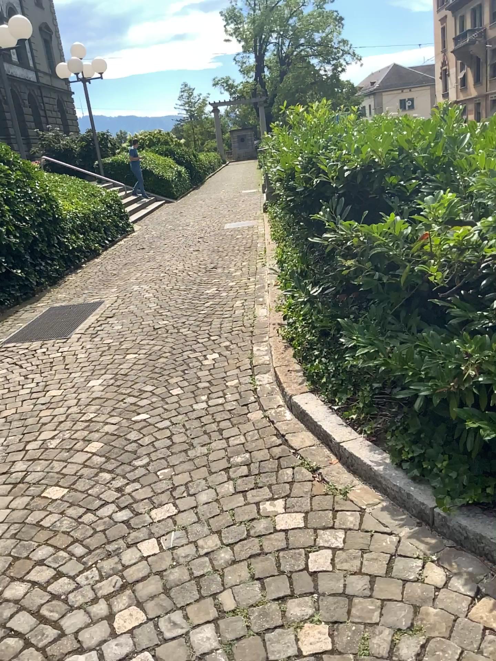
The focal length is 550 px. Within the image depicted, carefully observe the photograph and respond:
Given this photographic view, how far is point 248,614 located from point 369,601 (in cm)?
38

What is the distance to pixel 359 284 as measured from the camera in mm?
2699

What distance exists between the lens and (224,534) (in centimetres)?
215

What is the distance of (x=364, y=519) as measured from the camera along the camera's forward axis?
209 centimetres

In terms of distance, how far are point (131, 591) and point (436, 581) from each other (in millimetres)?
1024

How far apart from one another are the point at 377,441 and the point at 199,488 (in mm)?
829

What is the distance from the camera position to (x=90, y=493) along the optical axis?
2531mm

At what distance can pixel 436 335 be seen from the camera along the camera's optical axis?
2.08m

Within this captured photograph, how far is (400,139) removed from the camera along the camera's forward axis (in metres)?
2.54

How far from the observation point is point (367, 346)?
7.74 ft

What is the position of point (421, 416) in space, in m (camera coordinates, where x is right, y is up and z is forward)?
(0.71, -0.38, 2.24)

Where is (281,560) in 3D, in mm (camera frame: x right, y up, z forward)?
(123, -843, 1953)

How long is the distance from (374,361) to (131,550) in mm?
1244

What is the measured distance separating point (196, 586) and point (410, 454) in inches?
38.7

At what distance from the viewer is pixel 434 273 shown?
2.16 metres

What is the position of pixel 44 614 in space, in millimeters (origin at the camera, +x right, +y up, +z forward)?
(-689, -989, 1866)

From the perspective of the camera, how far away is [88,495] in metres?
2.51
